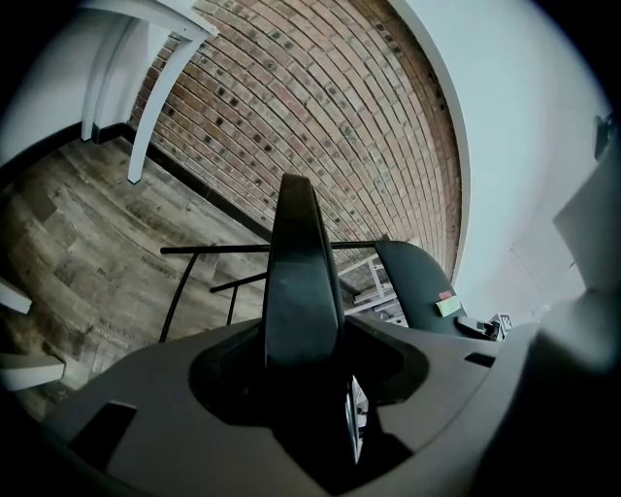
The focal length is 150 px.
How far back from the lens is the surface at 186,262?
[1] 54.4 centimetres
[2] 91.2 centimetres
1
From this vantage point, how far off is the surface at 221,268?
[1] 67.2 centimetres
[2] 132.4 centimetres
1
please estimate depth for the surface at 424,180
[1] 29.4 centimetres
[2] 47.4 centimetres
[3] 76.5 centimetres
3
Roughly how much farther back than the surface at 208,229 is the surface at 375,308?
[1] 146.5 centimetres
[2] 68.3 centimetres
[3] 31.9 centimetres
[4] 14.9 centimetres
1
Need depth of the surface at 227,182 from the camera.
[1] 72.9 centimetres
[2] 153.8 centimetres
1
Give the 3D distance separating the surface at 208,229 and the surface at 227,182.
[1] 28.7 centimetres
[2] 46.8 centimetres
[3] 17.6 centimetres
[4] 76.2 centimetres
1
